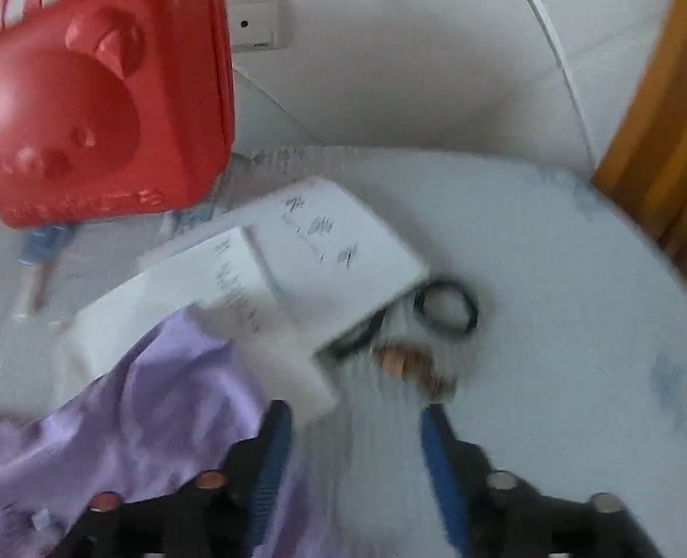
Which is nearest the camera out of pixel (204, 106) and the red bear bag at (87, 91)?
the red bear bag at (87, 91)
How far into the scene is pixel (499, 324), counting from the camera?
0.261 m
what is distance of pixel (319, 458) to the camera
0.191 m
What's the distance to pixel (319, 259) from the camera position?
0.276 m
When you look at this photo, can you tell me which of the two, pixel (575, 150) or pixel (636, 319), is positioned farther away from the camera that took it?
pixel (575, 150)
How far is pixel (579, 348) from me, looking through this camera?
0.251 m
